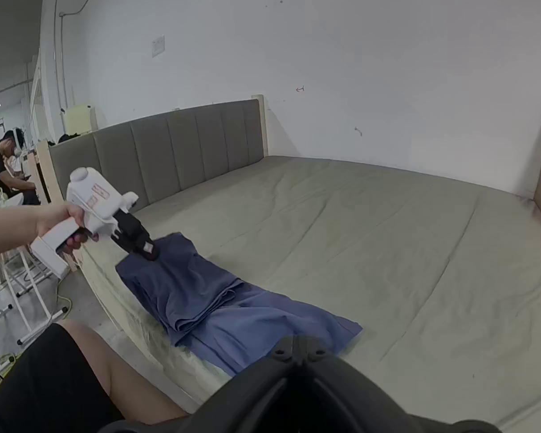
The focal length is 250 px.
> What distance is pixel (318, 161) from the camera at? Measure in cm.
130.6
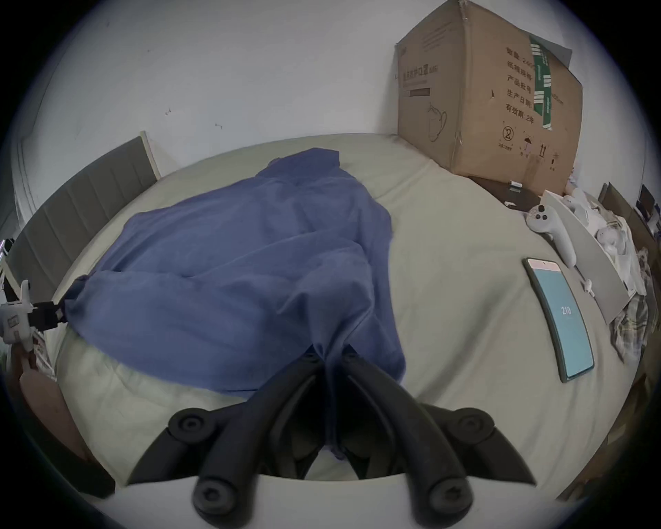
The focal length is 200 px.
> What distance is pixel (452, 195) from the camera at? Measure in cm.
26.4
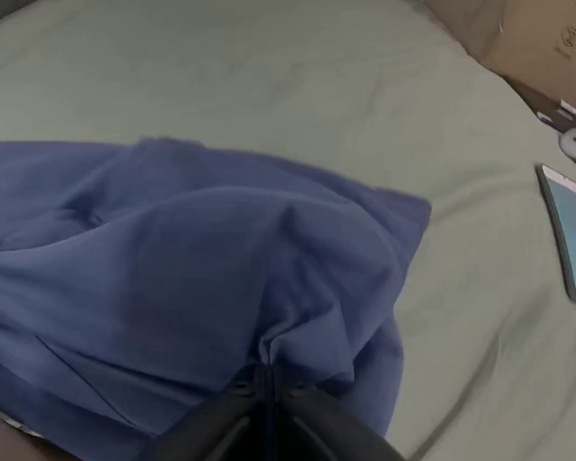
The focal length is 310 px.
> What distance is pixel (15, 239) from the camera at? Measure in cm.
14.4
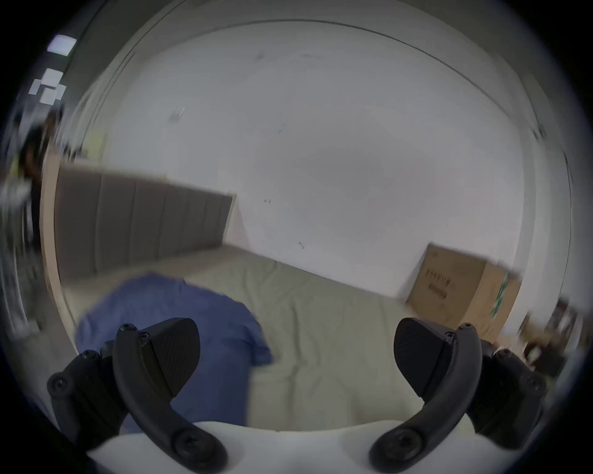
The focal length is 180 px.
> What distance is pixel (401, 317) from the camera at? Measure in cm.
80.2
